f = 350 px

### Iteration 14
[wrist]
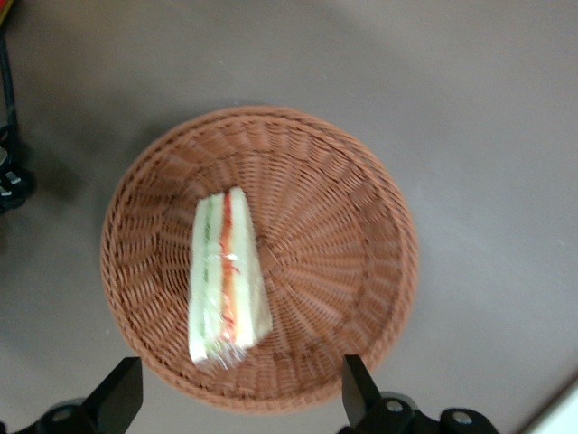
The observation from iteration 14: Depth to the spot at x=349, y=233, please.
354mm

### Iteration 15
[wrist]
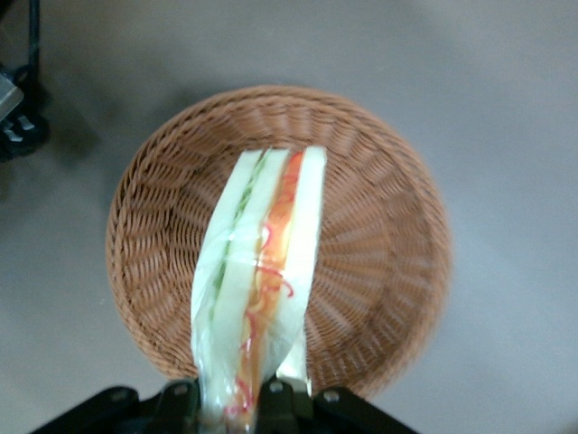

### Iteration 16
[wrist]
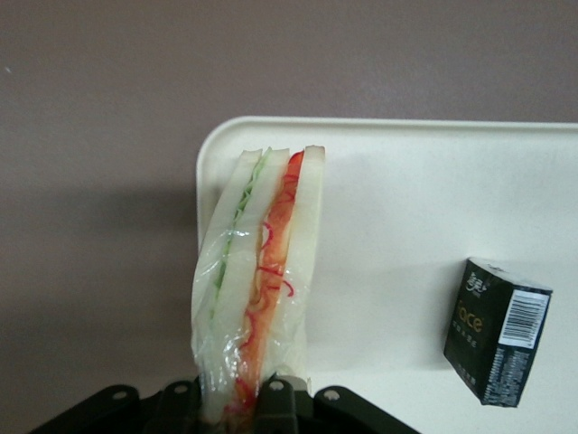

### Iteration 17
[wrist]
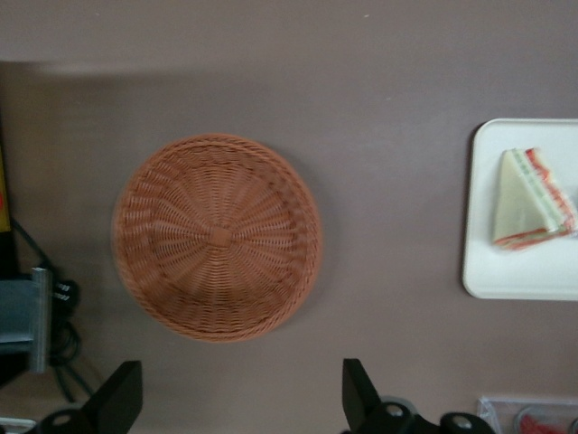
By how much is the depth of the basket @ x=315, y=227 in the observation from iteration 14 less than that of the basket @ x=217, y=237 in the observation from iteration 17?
169mm
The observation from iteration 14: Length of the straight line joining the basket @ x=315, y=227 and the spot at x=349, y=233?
35mm
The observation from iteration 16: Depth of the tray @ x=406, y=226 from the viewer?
239mm
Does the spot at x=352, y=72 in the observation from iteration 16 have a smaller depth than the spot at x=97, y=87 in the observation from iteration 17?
yep
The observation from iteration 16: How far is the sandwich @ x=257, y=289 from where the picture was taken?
124mm
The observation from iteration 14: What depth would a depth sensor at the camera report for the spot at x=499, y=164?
357mm
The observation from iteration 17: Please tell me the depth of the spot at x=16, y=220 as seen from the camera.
547mm
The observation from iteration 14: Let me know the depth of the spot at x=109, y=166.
363mm
